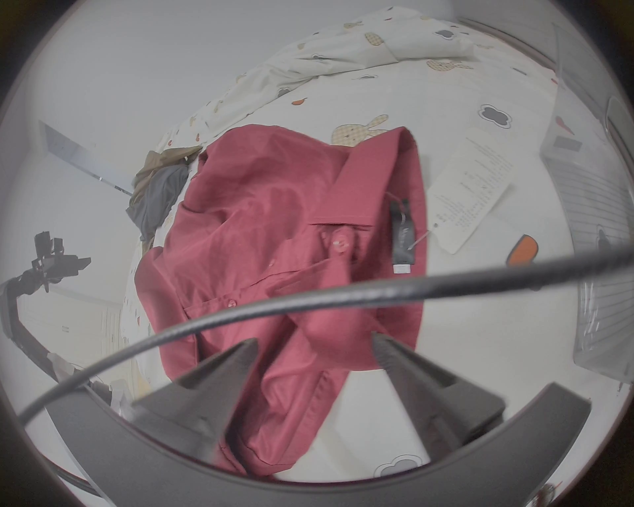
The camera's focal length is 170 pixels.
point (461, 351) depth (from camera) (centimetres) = 8.7
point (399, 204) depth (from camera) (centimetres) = 12.8
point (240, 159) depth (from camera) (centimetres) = 15.5
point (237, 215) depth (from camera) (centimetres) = 17.1
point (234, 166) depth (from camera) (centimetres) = 15.7
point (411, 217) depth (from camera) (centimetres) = 12.3
